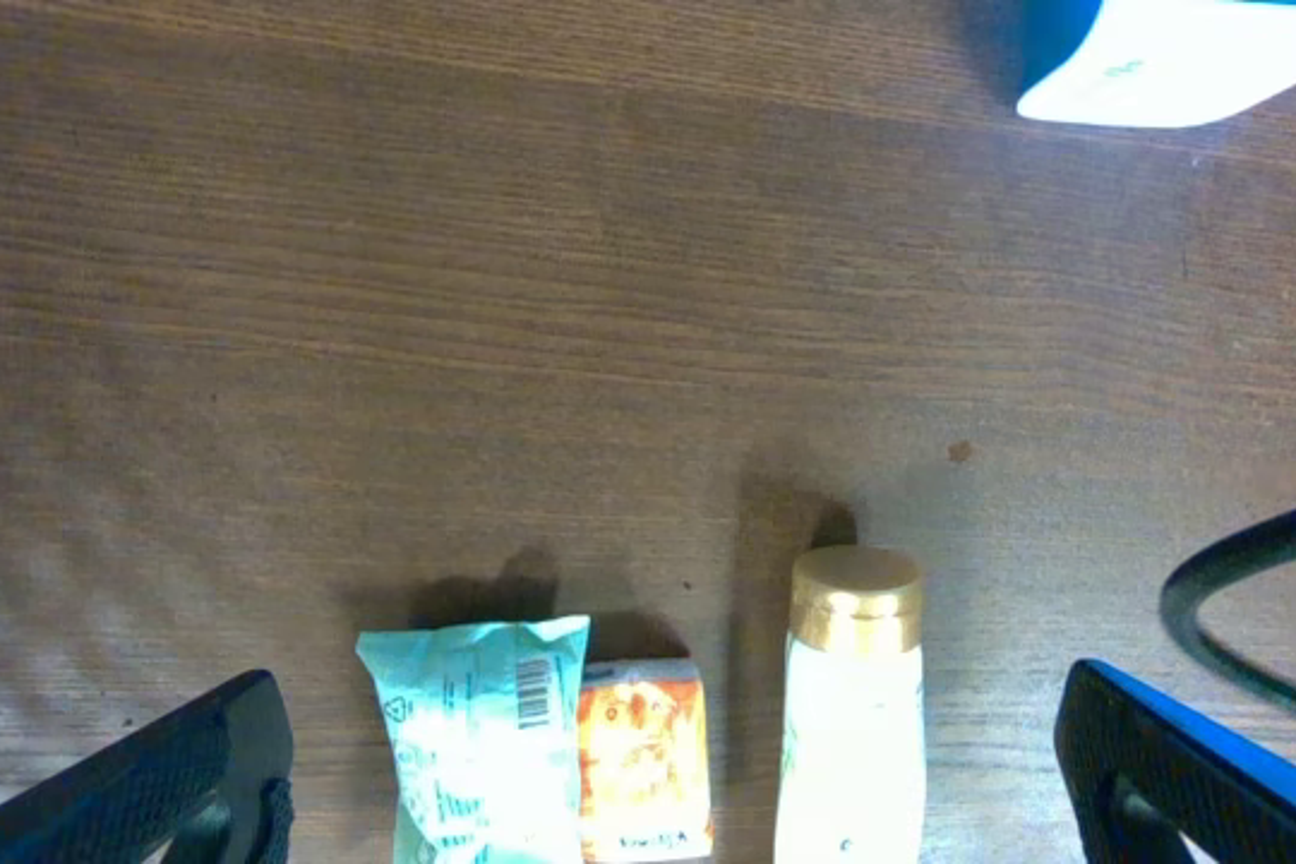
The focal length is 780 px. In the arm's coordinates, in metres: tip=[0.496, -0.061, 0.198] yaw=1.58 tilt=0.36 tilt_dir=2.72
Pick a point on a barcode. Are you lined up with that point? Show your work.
Barcode: pixel (529, 668)
Spot straight below the gripper: (596, 450)
Error right in the image ≈ -0.026 m
Error up in the image ≈ -0.074 m
Image right, in the arm's axes = (cos(yaw), sin(yaw)) = (cos(1.58), sin(1.58)) = (-0.009, 1.000)
Image up, in the arm's axes = (-sin(yaw), cos(yaw)) = (-1.000, -0.009)
Move = error right * image right + error up * image up = -0.026 * (-0.009, 1.000) + (-0.074) * (-1.000, -0.009) = (0.074, -0.025) m
New position = tip + move = (0.496, -0.061) + (0.074, -0.025) = (0.570, -0.086) m
Distance to move = sqrt(0.074^2 + (-0.025)^2) = 0.078 m
Lined up (within 0.02 m)? 0.078 >= 0.02, so no
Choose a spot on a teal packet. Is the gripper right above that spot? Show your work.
Teal packet: pixel (476, 682)
Spot straight below the gripper: (596, 450)
Error right in the image ≈ -0.045 m
Error up in the image ≈ -0.077 m
Image right, in the arm's axes = (cos(yaw), sin(yaw)) = (cos(1.58), sin(1.58)) = (-0.009, 1.000)
Image up, in the arm's axes = (-sin(yaw), cos(yaw)) = (-1.000, -0.009)
Move = error right * image right + error up * image up = -0.045 * (-0.009, 1.000) + (-0.077) * (-1.000, -0.009) = (0.077, -0.044) m
New position = tip + move = (0.496, -0.061) + (0.077, -0.044) = (0.573, -0.105) m
Distance to move = sqrt(0.077^2 + (-0.044)^2) = 0.089 m
Lined up (within 0.02 m)? 0.089 >= 0.02, so no
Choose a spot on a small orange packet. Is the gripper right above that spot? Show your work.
Small orange packet: pixel (646, 824)
Spot straight below the gripper: (596, 450)
Error right in the image ≈ 0.016 m
Error up in the image ≈ -0.140 m
Image right, in the arm's axes = (cos(yaw), sin(yaw)) = (cos(1.58), sin(1.58)) = (-0.009, 1.000)
Image up, in the arm's axes = (-sin(yaw), cos(yaw)) = (-1.000, -0.009)
Move = error right * image right + error up * image up = 0.016 * (-0.009, 1.000) + (-0.140) * (-1.000, -0.009) = (0.140, 0.017) m
New position = tip + move = (0.496, -0.061) + (0.140, 0.017) = (0.636, -0.044) m
Distance to move = sqrt(0.140^2 + 0.017^2) = 0.141 m
Lined up (within 0.02 m)? 0.141 >= 0.02, so no
